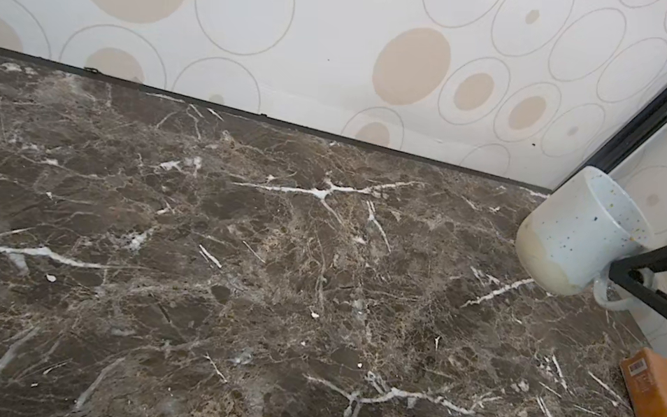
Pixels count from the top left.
Prompt: Report the depth value at the orange bottle @ 659,397. [cm] Just the number.
Response: 52.3

Prompt: how far point 98,330 from the speckled mug @ 577,230
[cm] Just the number.
Response: 40.0

Prompt: 17 centimetres — is the speckled mug @ 577,230 closer than that to the camera?
Response: no

Prompt: Identify whichever of point 126,112 and point 55,414 lies farther from the camera.
Response: point 126,112

Prompt: How far off is point 98,330 from whoever took this picture (cm)? Just the number.
Response: 32.2

Prompt: I need to know which of point 417,403 and point 169,387 is farther from the camera.
Response: point 417,403

Prompt: camera to point 319,343 longer than camera to point 539,209?
Response: no

